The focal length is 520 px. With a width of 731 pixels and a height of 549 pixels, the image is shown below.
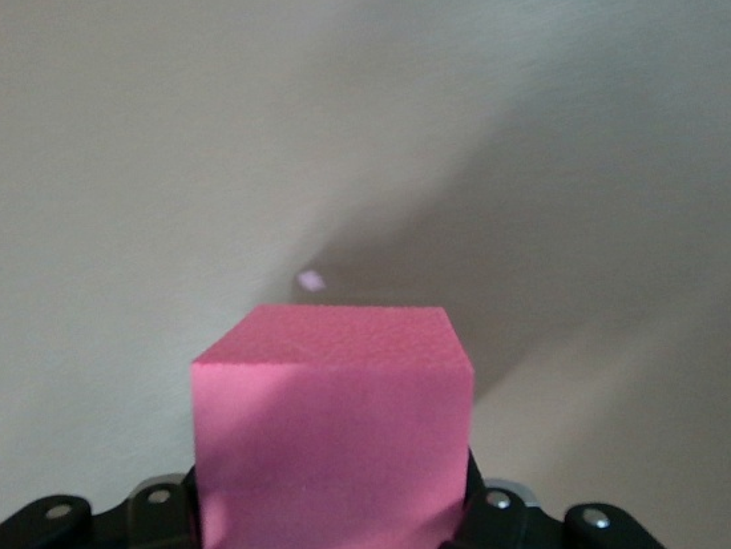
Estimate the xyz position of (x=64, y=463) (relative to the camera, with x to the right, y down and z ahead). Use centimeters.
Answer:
(-12.2, 7.7, 21.0)

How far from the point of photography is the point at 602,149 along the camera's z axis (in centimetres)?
18.4

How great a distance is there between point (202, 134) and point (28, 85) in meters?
0.067

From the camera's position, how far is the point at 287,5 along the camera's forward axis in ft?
0.599

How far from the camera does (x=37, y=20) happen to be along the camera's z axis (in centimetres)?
18.7

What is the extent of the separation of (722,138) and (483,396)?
128 millimetres

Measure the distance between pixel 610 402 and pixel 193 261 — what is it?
0.169 m

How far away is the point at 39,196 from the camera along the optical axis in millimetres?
196

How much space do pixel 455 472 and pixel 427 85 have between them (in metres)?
0.133

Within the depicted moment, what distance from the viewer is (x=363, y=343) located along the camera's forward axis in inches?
4.96

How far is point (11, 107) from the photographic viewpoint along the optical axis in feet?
0.630

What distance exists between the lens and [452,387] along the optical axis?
0.354 feet

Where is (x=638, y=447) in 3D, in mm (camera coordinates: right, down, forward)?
(107, 67, 198)

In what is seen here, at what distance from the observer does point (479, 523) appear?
0.339 feet

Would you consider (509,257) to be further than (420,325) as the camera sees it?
Yes

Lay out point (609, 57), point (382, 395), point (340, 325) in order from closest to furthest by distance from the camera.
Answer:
point (382, 395)
point (340, 325)
point (609, 57)

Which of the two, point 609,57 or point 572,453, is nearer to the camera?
point 609,57
